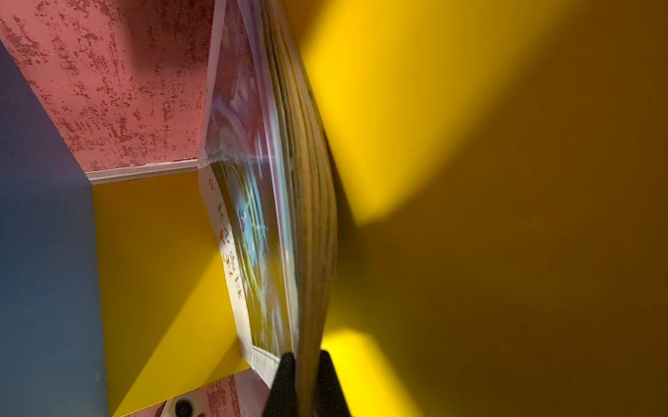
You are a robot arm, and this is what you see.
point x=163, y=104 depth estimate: 41.5 centimetres
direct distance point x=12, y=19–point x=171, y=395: 33.0 centimetres
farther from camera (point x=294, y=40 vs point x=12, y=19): Point x=12, y=19
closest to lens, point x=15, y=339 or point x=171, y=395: Point x=15, y=339
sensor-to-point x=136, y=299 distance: 28.2 centimetres
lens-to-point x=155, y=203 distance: 31.3 centimetres
